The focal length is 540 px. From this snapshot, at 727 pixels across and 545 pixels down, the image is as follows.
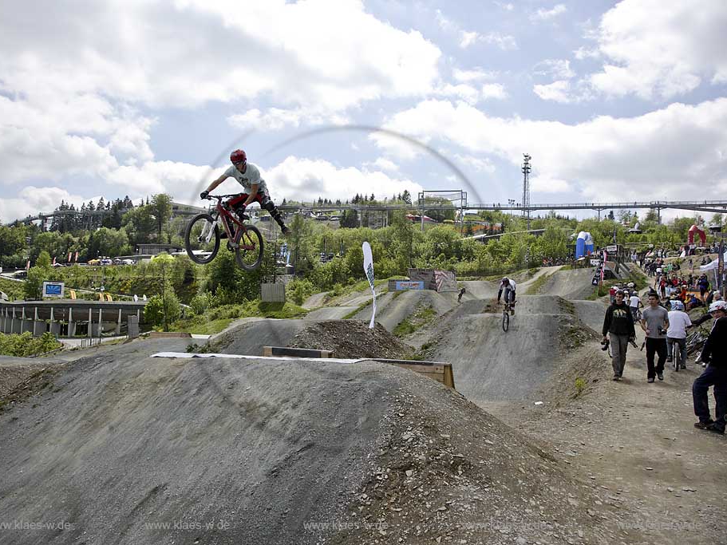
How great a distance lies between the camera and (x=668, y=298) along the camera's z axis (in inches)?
1174

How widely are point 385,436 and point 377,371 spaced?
2381mm

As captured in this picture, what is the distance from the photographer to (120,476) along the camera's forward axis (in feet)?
31.5

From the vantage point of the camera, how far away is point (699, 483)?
7.97 meters

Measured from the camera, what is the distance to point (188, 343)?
22.4 m

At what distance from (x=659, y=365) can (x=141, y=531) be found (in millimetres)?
12951

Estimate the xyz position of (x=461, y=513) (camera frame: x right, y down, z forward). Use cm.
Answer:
(116, 286, 647)

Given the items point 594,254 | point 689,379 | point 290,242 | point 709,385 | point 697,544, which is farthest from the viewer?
point 594,254

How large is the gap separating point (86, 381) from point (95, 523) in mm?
7146

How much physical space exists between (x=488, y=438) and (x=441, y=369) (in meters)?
5.03

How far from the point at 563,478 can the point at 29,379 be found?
14998 mm

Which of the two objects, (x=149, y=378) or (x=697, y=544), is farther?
(x=149, y=378)

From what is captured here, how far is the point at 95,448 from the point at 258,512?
5452 mm

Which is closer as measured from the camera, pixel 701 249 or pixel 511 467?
pixel 511 467

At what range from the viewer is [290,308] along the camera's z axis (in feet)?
142

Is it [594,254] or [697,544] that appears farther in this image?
[594,254]

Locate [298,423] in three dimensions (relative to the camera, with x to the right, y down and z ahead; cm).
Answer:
(-111, 258, 923)

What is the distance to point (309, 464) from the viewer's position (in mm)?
8113

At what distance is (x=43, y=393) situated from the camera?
14745 millimetres

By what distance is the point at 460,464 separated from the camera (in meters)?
7.46

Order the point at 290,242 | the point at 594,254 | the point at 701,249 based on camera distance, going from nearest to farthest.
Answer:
the point at 290,242
the point at 701,249
the point at 594,254

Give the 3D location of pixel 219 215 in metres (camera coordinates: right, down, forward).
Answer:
(-3.75, -1.49, 13.96)

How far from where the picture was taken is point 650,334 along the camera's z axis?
13.9 m
